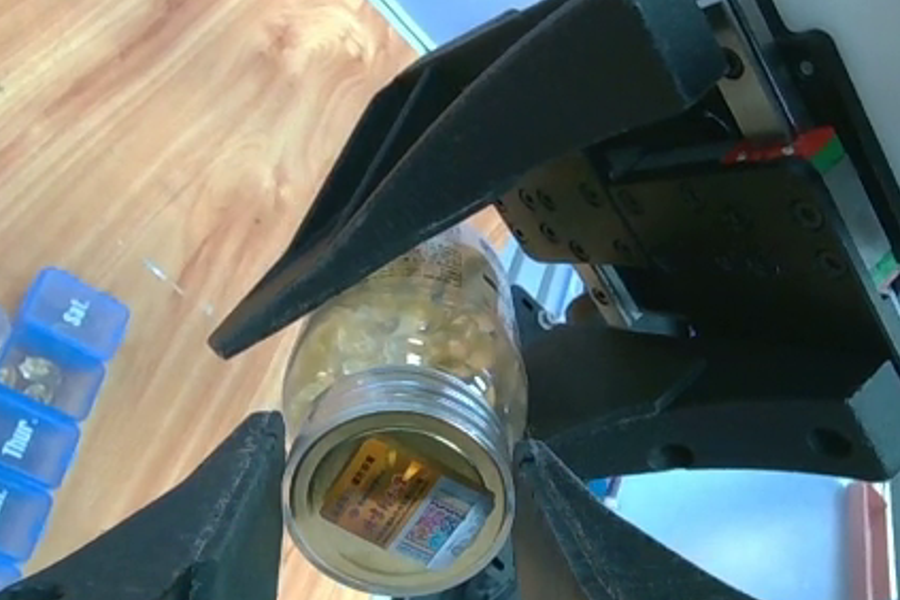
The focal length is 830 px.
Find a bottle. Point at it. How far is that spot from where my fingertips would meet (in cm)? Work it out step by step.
Where the fingertips would meet: at (411, 449), depth ≈ 14.9 cm
Bottle: at (405, 379), depth ≈ 13.9 cm
Forward = object depth − fingertip depth = 13.9 − 14.9 = -1.0 cm
Right of the fingertips ≈ -0.1 cm
Down from the fingertips ≈ -1.3 cm
Distance = √(forward² + right² + down²) = √((-1.0)² + (-0.1)² + (-1.3)²) = 1.6 cm
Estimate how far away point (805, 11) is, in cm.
12.4
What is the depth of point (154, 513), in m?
0.098
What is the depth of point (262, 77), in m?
0.484
